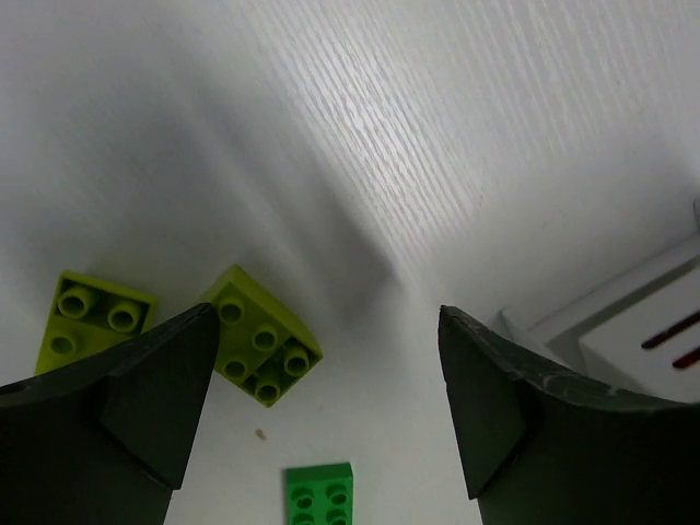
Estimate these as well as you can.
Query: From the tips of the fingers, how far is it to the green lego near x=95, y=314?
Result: 8.1 centimeters.
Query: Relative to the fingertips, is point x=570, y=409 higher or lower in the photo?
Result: In the photo, point x=570, y=409 appears lower than the fingertips.
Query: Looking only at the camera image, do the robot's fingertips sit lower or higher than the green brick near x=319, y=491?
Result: The robot's fingertips are higher in the camera image.
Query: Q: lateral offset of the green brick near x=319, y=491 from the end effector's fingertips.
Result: Should be 0.5 centimeters left.
